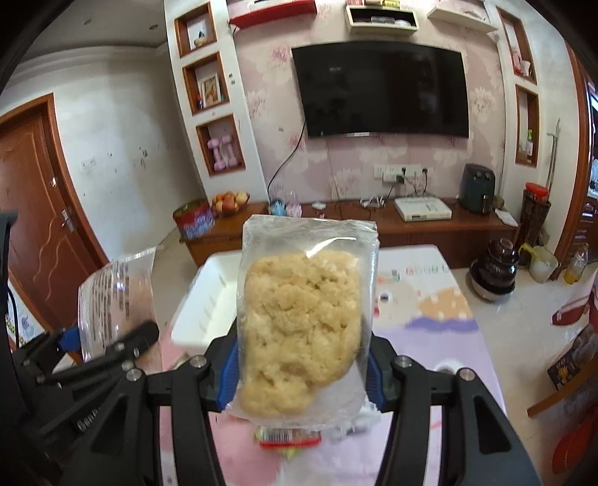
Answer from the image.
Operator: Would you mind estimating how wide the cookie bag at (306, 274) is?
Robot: 5.7 centimeters
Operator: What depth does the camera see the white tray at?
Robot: 44.5 centimeters
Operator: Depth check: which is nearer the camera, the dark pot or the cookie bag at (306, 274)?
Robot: the cookie bag
